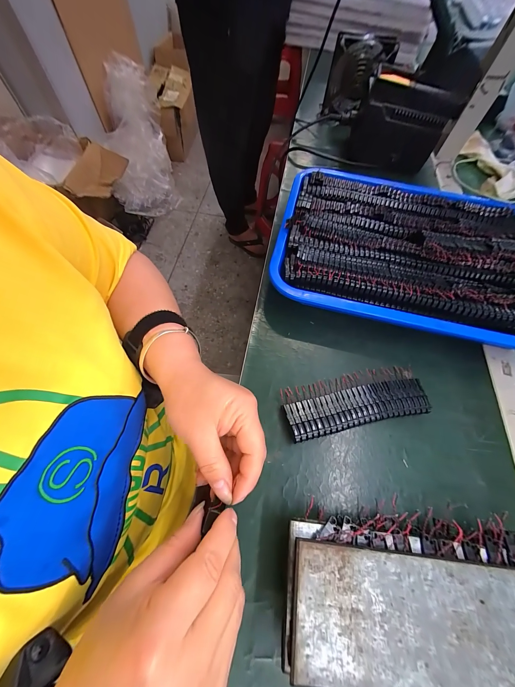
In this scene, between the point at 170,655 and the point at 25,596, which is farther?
the point at 25,596

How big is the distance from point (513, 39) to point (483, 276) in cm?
38.7

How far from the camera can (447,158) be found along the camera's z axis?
501 mm

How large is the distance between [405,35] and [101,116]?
1.76 m

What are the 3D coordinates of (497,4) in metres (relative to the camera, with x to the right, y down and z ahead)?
(0.992, -1.400, 1.018)

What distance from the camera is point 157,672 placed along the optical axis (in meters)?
0.11

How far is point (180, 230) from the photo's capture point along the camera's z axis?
1499 mm

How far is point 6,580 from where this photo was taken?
5.81 inches

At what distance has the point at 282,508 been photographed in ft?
0.74

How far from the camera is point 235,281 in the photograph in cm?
130.4

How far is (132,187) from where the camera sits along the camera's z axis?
56.74 inches

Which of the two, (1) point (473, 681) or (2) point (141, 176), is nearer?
(1) point (473, 681)

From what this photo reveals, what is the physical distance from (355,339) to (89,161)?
1.84m

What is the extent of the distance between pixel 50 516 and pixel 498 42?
0.82 metres

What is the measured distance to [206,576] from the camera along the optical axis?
0.14 meters

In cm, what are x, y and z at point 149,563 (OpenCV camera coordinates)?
(-6.9, 14.1, 15.8)

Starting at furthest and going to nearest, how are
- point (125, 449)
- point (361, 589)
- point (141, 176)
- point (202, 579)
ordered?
point (141, 176) → point (125, 449) → point (361, 589) → point (202, 579)

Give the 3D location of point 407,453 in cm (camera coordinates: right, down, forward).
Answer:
(15.6, 11.5, 25.6)

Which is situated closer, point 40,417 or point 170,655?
point 170,655

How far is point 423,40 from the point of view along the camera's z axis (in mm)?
736

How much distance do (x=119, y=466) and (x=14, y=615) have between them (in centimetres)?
9.1

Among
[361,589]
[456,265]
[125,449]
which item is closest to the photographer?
[361,589]

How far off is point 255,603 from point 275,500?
0.237 ft
